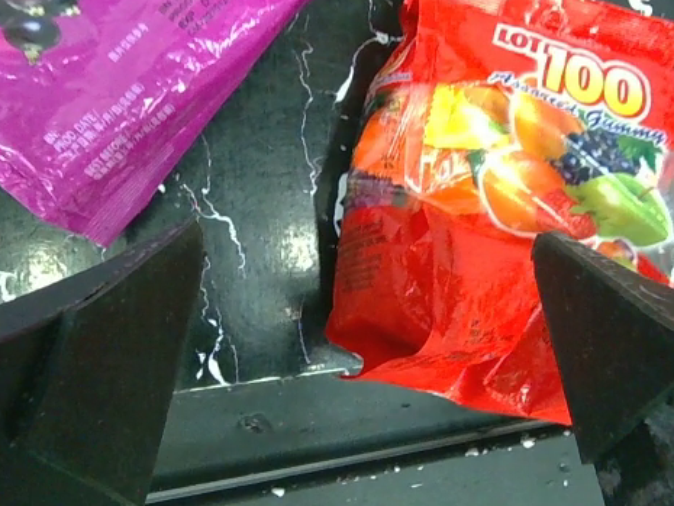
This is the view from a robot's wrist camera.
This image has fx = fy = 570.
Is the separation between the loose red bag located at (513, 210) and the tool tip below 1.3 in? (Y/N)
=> N
